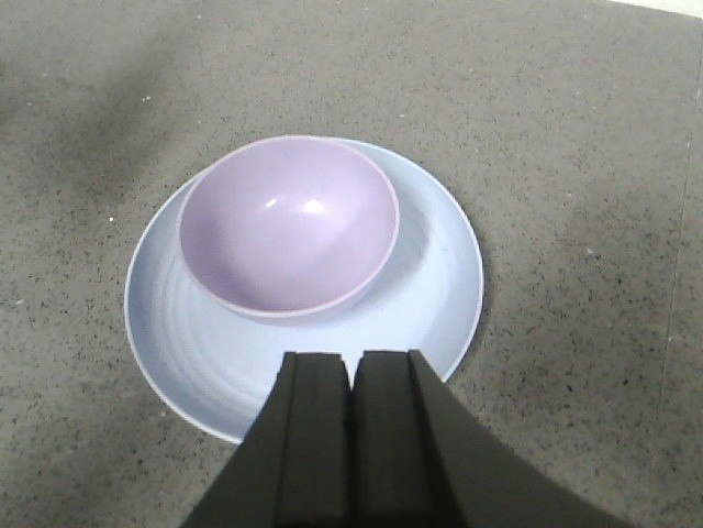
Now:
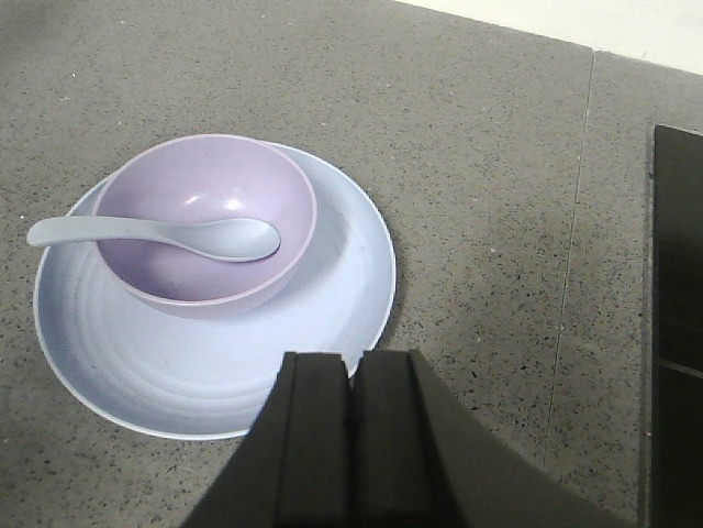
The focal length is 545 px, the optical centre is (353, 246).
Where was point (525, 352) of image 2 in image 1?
[627, 365]
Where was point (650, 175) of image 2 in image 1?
out of view
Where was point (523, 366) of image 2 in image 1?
[625, 381]
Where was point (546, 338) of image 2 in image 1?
[651, 349]
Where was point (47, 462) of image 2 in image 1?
[140, 462]
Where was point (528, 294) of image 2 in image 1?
[631, 300]
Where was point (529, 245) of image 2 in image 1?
[632, 245]
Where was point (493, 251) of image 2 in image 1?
[590, 252]
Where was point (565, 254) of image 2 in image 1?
[672, 255]
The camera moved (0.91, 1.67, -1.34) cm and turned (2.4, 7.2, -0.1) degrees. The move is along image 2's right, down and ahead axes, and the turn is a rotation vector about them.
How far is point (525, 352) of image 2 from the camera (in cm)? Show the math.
Same point in image 1: (627, 365)
Lens distortion: small
With the camera's turn undone = (627, 365) rotated by (-2.4, -7.2, 0.1) degrees = (548, 383)
Disparity in y = 383 − 352 = 31 px
Pixels from centre = 383 − 246 = 137 px
Depth = (focal length × move down − pixels from centre × move ahead) / disparity = (545 × 1.67 − 137 × (-1.34)) / 31 = (910.15 − (-183.58)) / 31 = 1093.73 / 31 = 35.3 cm
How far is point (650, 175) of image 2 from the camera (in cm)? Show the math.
Same point in image 1: out of view, so can't triangulate
Depth by eye ≈ 45.8 cm
